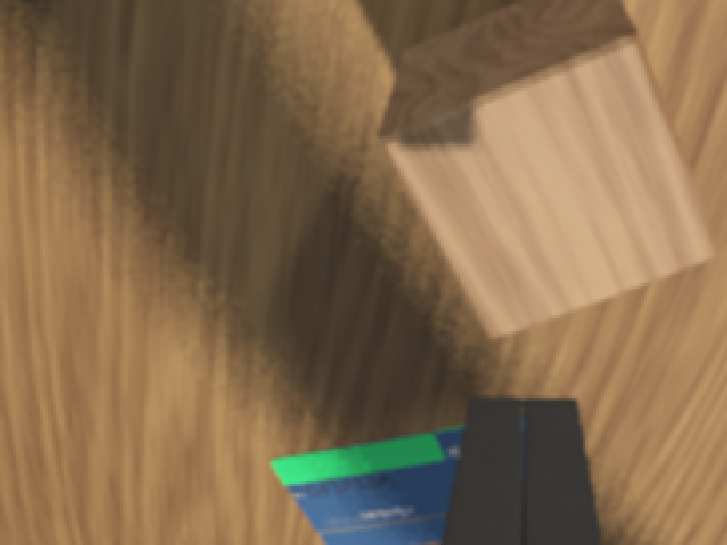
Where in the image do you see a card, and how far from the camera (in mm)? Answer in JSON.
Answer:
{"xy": [378, 490], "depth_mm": 274}

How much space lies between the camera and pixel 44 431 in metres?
0.28

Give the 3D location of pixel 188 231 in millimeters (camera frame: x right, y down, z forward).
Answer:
(-48, -10, 225)

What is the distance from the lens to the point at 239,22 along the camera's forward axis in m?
0.19

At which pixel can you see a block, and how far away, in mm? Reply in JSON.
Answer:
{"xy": [546, 156], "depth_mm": 144}

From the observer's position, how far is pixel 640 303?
219 mm

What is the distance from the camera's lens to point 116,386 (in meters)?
0.27

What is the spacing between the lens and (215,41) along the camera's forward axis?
19.3 cm

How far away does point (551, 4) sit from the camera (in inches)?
6.43

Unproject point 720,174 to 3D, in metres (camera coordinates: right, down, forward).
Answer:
(0.089, -0.023, 0.194)

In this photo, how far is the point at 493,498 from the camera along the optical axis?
0.09 meters

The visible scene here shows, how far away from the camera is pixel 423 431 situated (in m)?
0.26
